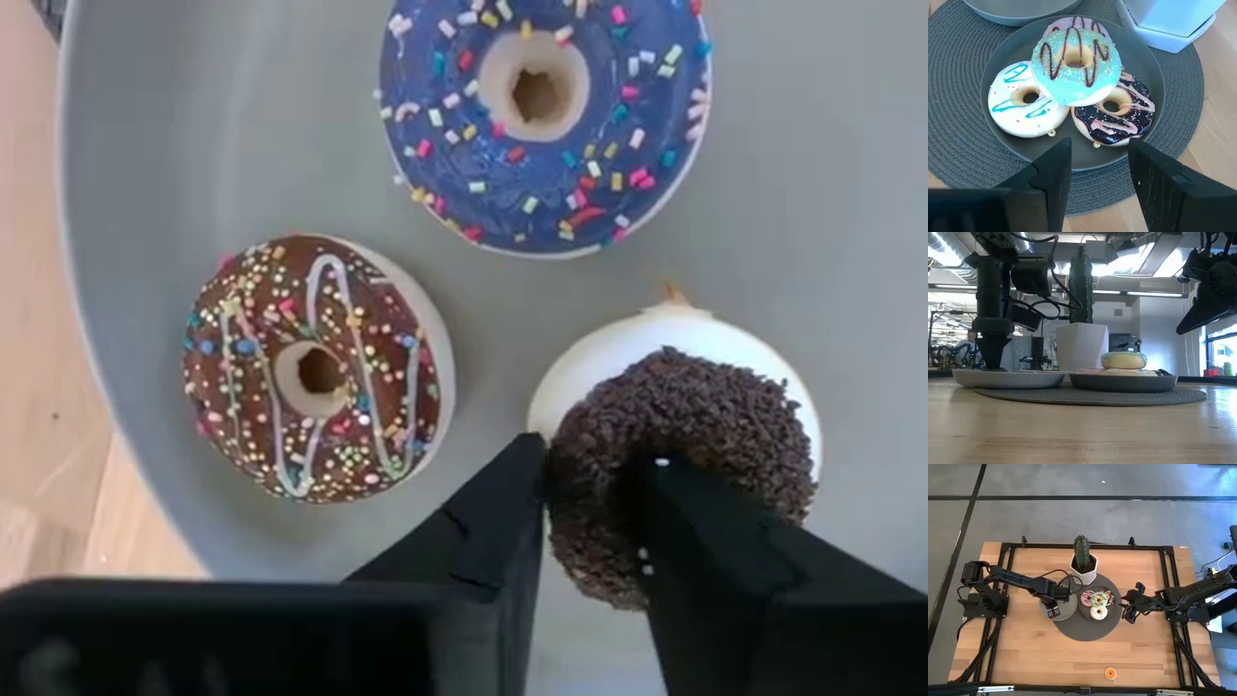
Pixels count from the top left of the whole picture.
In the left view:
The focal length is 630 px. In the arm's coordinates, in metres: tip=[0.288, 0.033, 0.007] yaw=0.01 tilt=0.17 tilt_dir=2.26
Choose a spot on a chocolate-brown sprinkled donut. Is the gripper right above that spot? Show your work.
Chocolate-brown sprinkled donut: at (317, 368)
Going straight down, the gripper lands at: (571, 463)
Error right in the image ~ -0.044 m
Error up in the image ~ 0.016 m
Image right, in the arm's axes = (cos(yaw), sin(yaw)) = (cos(0.01), sin(0.01)) = (1.000, 0.010)
Image up, in the arm's axes = (-sin(yaw), cos(yaw)) = (-0.010, 1.000)
Move = error right * image right + error up * image up = -0.044 * (1.000, 0.010) + 0.016 * (-0.010, 1.000) = (-0.044, 0.016) m
Target = tip + move = (0.288, 0.033) + (-0.044, 0.016) = (0.244, 0.049) m
Length of the move = sqrt((-0.044)**2 + 0.016**2) = 0.047 m
Lined up (within 0.02 m)? 0.047 >= 0.02, so no
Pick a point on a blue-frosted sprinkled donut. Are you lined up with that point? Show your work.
Blue-frosted sprinkled donut: at (544, 116)
Going straight down, the gripper lands at: (571, 463)
Error right in the image ~ -0.004 m
Error up in the image ~ 0.056 m
Image right, in the arm's axes = (cos(yaw), sin(yaw)) = (cos(0.01), sin(0.01)) = (1.000, 0.010)
Image up, in the arm's axes = (-sin(yaw), cos(yaw)) = (-0.010, 1.000)
Move = error right * image right + error up * image up = -0.004 * (1.000, 0.010) + 0.056 * (-0.010, 1.000) = (-0.005, 0.056) m
Target = tip + move = (0.288, 0.033) + (-0.005, 0.056) = (0.283, 0.089) m
Length of the move = sqrt((-0.005)**2 + 0.056**2) = 0.056 m
Lined up (within 0.02 m)? 0.056 >= 0.02, so no
